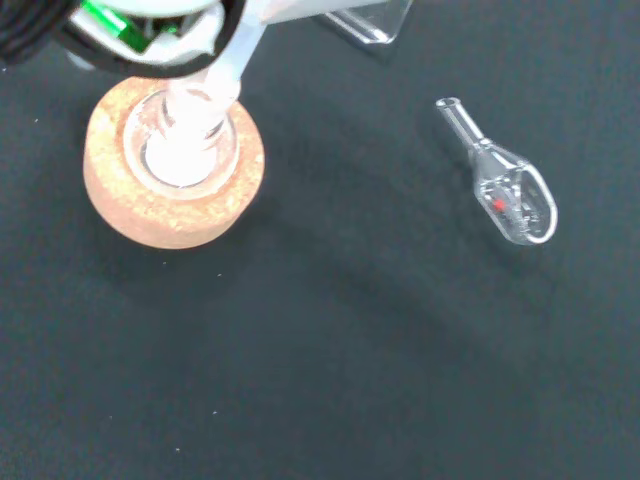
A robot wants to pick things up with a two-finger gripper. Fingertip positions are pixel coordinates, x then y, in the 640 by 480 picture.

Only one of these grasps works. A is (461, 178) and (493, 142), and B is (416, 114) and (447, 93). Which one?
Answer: A

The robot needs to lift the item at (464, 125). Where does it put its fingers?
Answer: [[452, 186], [513, 145]]

